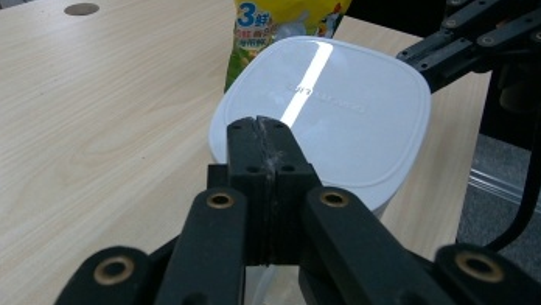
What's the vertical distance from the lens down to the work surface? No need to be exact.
about 194 millimetres
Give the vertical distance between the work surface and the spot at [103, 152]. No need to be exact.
about 0 millimetres
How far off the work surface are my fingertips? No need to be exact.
about 120 millimetres
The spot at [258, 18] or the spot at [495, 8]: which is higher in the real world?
the spot at [495, 8]
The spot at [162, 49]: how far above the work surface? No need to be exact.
about 0 millimetres
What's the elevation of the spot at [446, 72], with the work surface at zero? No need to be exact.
about 102 millimetres
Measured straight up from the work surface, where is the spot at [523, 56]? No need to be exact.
about 115 millimetres
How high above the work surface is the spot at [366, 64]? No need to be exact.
about 120 millimetres
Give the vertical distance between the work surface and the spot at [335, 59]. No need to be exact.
about 119 millimetres
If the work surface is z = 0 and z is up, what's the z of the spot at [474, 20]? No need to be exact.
about 124 millimetres
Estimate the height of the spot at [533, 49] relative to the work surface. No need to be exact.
about 121 millimetres
